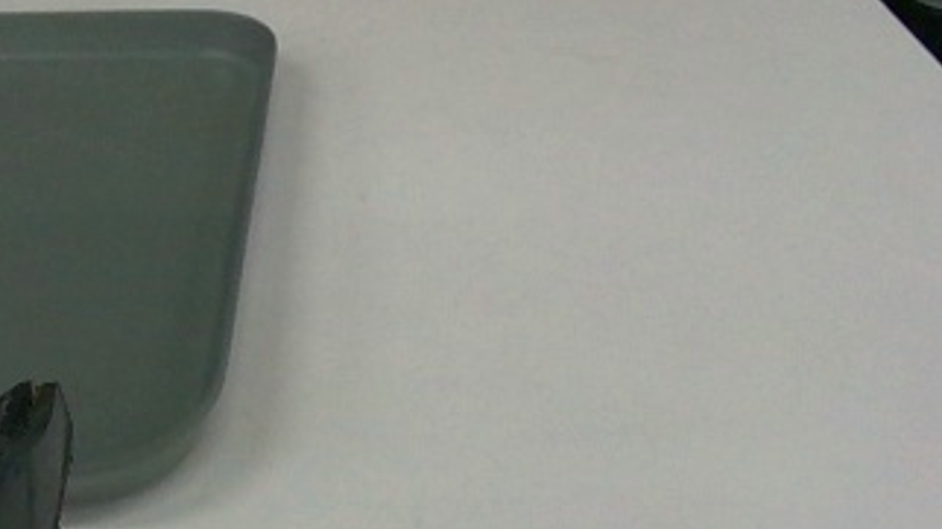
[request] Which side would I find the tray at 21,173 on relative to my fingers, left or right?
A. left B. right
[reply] A.
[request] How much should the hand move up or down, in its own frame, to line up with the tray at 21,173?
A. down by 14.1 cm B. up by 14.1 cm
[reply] A.
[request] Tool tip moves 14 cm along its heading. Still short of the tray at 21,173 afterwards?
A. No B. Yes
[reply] B.
